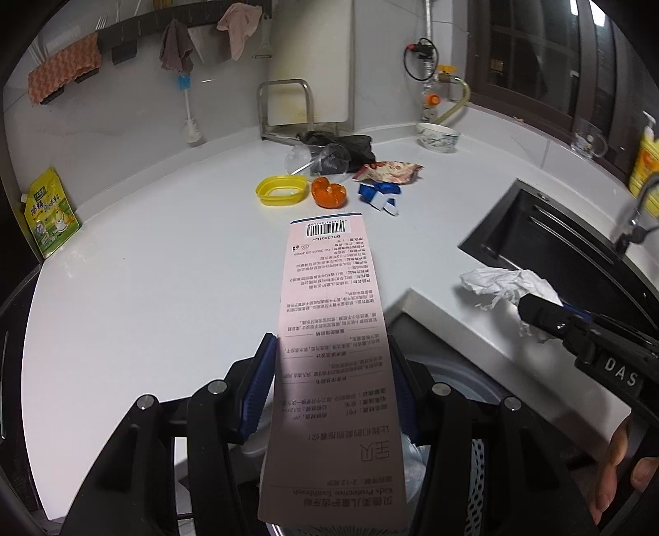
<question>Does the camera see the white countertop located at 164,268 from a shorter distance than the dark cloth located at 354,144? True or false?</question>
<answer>true</answer>
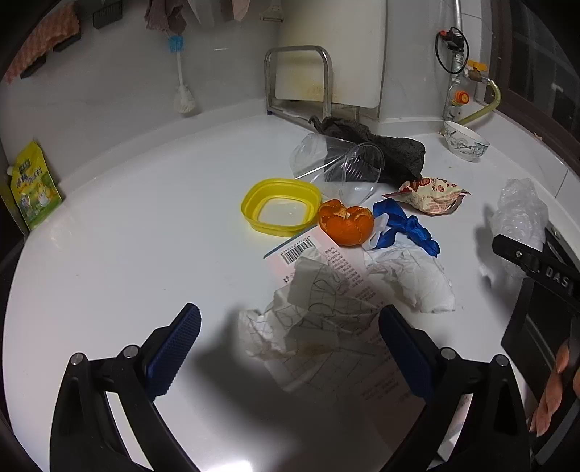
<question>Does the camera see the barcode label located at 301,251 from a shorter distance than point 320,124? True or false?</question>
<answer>true</answer>
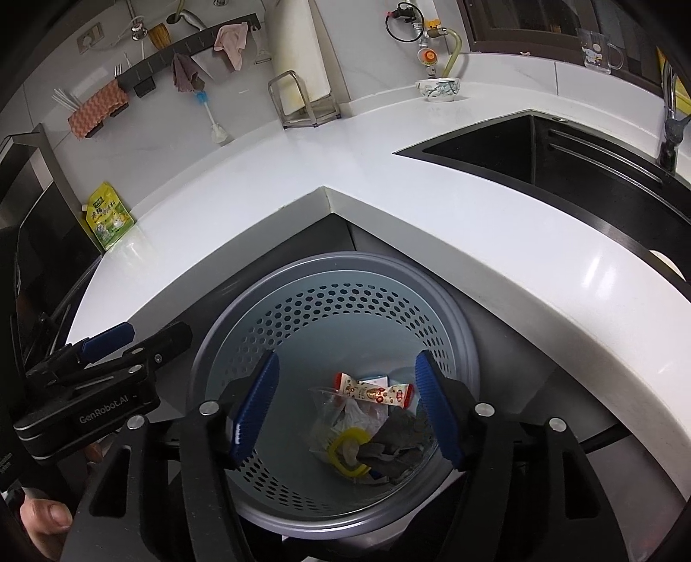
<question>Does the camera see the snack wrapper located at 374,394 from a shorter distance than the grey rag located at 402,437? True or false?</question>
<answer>false</answer>
